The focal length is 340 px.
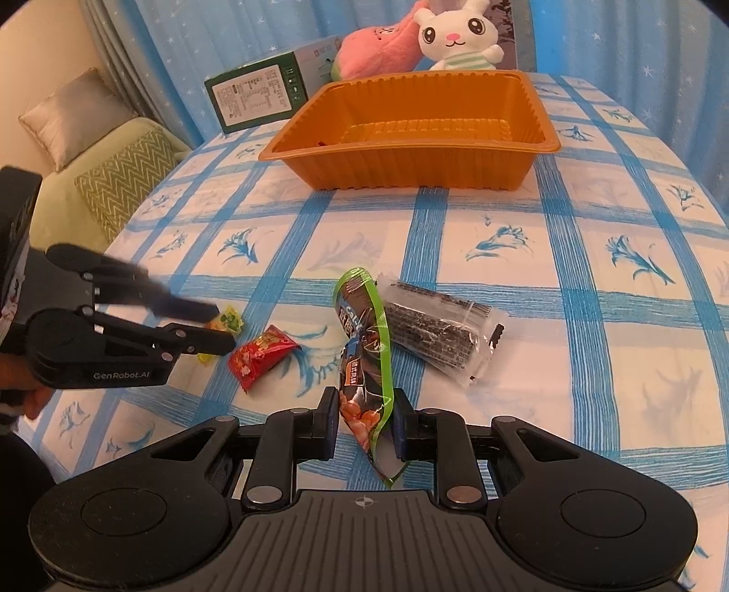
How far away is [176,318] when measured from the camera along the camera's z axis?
0.224m

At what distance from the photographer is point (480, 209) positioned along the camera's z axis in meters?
0.272

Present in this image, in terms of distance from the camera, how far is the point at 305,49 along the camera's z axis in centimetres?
46.1

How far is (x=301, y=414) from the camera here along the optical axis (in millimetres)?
99

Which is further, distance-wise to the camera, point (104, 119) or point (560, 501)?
point (104, 119)

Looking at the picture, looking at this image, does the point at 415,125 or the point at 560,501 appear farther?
the point at 415,125

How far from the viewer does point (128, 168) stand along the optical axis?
3.053 feet

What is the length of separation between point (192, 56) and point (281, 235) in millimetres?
1197

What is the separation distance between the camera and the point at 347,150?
0.264m

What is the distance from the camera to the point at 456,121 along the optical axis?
1.230ft

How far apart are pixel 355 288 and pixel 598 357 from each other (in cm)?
15.1

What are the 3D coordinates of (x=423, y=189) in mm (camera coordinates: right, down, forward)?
(57, -121, 307)

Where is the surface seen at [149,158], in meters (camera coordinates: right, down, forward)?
(-0.798, -0.584, 0.987)

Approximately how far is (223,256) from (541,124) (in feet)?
1.055

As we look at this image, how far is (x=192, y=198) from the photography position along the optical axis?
1.376 ft

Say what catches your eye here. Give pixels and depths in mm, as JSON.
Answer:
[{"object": "orange tray", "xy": [409, 162], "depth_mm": 275}, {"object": "yellow candy", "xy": [229, 320], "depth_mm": 241}, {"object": "green box", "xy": [259, 98], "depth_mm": 508}, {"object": "green-edged dark snack bag", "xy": [365, 346], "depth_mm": 148}, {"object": "white rabbit plush", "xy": [458, 36], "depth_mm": 350}, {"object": "pink plush", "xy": [377, 43], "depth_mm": 459}]

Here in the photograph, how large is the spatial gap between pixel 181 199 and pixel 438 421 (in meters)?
0.490
